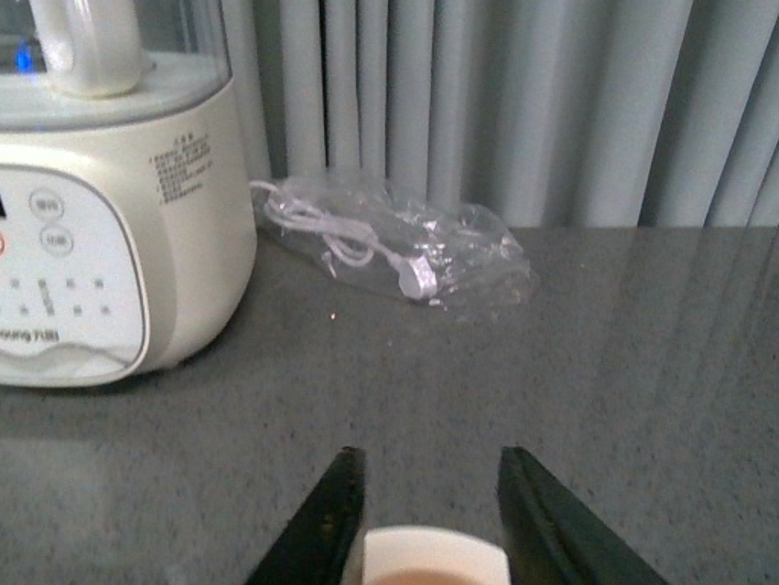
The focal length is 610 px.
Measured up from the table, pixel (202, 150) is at 142mm.
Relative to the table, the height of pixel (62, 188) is 141mm.
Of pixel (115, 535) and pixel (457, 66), pixel (457, 66) is higher.
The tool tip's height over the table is 164mm.
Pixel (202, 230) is 100mm above the table.
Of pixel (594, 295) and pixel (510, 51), pixel (594, 295) is lower.
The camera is 236mm above the table.
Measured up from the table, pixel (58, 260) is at 102mm.
